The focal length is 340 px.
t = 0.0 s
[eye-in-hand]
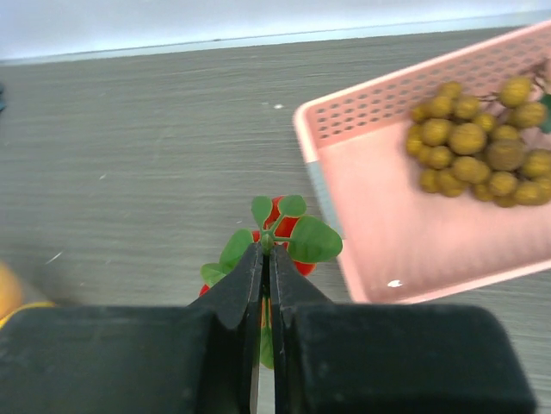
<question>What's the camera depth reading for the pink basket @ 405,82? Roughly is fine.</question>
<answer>13 inches</answer>
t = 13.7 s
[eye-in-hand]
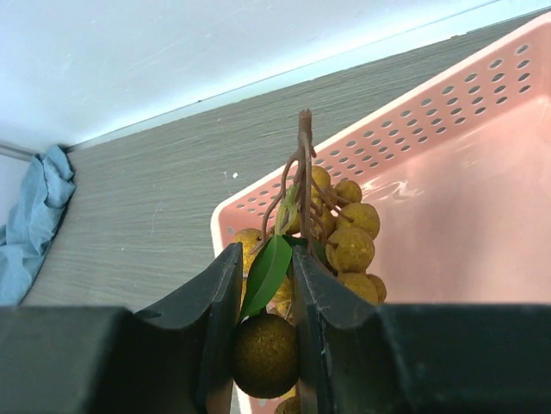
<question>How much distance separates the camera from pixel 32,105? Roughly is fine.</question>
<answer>25 inches</answer>
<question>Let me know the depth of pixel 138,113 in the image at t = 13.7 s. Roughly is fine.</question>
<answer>24 inches</answer>
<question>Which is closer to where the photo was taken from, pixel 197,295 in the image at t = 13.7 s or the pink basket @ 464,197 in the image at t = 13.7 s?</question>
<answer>Pixel 197,295 in the image at t = 13.7 s</answer>
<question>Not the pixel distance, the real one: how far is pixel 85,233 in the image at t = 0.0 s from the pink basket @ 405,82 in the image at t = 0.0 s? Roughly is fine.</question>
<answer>17 inches</answer>
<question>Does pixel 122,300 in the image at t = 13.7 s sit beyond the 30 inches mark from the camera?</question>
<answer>No</answer>
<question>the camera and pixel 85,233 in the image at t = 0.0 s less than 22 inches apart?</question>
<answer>Yes</answer>
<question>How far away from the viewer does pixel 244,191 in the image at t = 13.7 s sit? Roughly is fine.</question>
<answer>12 inches</answer>
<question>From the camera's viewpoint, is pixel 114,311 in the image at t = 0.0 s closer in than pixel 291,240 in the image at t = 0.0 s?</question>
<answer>Yes</answer>
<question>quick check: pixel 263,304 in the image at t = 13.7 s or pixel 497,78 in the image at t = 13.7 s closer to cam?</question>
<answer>Pixel 263,304 in the image at t = 13.7 s</answer>
